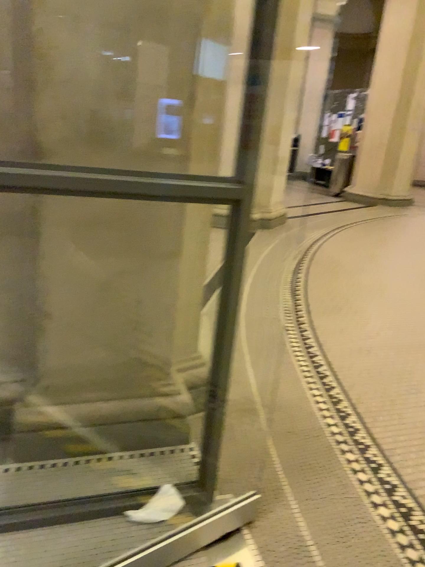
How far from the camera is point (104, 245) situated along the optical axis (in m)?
1.76

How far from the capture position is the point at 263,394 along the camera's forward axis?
2.47m

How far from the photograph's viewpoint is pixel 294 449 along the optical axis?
206 cm

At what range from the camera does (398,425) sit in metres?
2.31

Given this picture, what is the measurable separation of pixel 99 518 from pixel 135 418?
0.43 meters

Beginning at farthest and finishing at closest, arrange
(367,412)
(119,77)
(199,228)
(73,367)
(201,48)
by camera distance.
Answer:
(367,412) > (199,228) > (73,367) > (201,48) > (119,77)

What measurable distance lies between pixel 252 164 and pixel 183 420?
1.20 meters

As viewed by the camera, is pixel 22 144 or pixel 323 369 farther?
pixel 323 369

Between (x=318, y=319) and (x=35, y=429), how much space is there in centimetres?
225

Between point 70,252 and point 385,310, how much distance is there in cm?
289

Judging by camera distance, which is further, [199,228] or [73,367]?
[199,228]

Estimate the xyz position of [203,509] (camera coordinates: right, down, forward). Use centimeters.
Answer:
(-3, 82, 166)

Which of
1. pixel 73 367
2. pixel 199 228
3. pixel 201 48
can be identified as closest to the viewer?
pixel 201 48

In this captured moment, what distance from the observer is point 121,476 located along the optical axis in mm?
1844

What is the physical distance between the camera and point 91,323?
73.0 inches

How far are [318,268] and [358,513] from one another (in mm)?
3150

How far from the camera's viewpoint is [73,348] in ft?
6.12

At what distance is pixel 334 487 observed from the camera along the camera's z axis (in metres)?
1.86

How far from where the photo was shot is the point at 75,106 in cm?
158

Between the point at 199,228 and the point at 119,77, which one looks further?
the point at 199,228

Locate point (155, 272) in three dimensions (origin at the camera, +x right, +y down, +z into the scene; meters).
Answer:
(-0.22, -0.02, 1.86)

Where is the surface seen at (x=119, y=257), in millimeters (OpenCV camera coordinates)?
(-352, -78, 1794)

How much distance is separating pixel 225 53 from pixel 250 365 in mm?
1676
